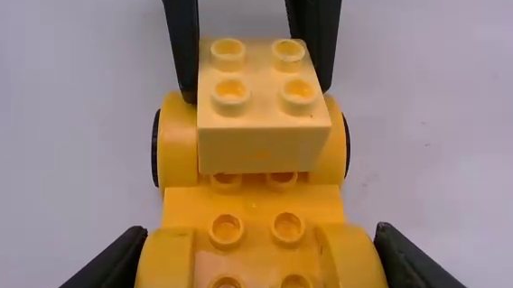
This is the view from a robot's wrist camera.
Lining up with the yellow block at (263, 120) — what's the left/right and up/down move for the gripper?
=> Right by 0.1 cm and up by 3.5 cm
Approach-axis distance from fingertips to the yellow block at (263, 120), please.
=> 0.6 cm
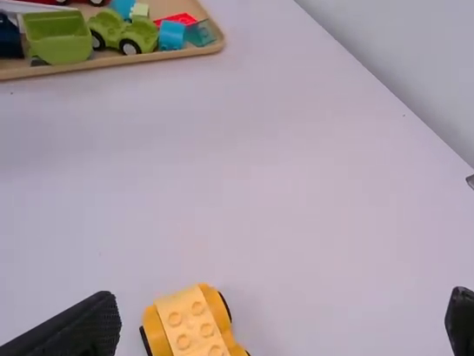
Lining up with the paler yellow studded block at (186, 331) — what's the left/right and up/down move for the gripper?
=> Left by 6.2 cm and down by 11.2 cm
Approach-axis distance from fingertips to the paler yellow studded block at (186, 331), please.
=> 8.8 cm
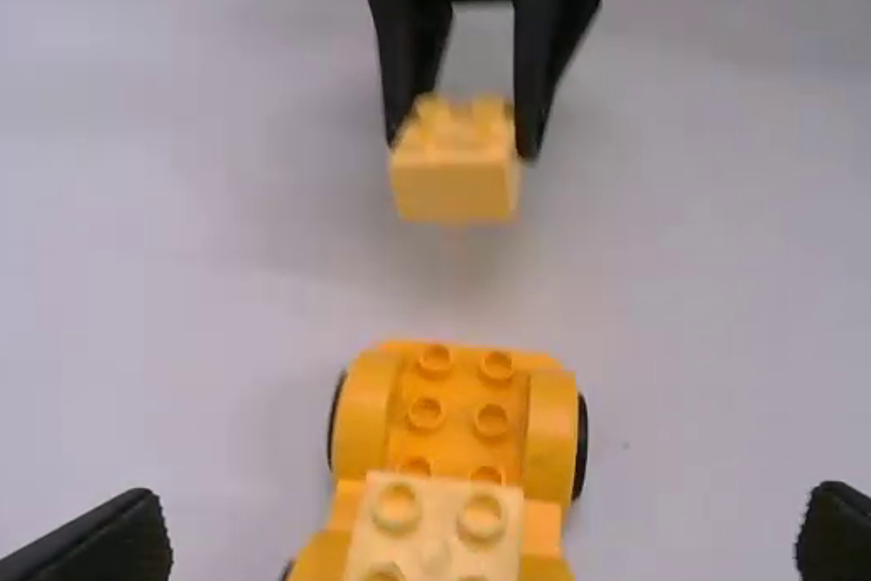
Lining up with the pale yellow block at (431, 573) — what's the left/right and up/down move for the gripper?
=> Left by 1.0 cm and down by 2.8 cm
Approach-axis distance from fingertips to the pale yellow block at (431, 573), please.
=> 1.5 cm
